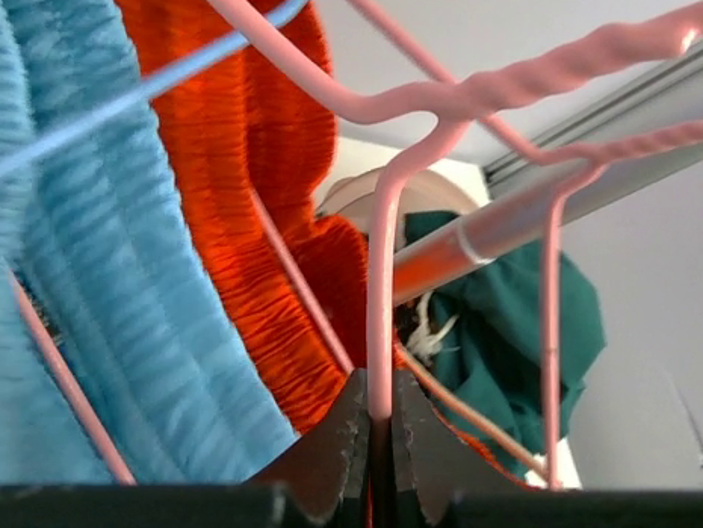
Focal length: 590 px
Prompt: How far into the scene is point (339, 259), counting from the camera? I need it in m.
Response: 0.246 metres

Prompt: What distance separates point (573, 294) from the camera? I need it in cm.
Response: 52.9 centimetres

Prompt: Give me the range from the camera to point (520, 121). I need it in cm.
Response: 91.0 centimetres

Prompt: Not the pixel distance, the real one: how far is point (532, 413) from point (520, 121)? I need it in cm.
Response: 53.4 centimetres

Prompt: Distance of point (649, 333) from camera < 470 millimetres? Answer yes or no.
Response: no

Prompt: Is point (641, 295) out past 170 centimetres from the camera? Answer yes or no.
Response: no

